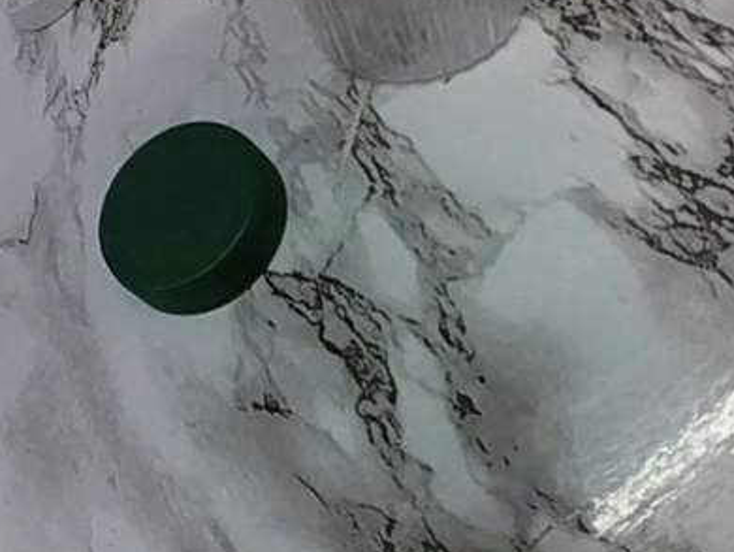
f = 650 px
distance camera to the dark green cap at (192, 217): 12.6cm
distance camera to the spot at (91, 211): 14.9cm
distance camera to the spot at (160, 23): 16.7cm
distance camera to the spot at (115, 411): 12.7cm
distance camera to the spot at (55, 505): 12.4cm
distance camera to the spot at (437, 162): 12.8cm
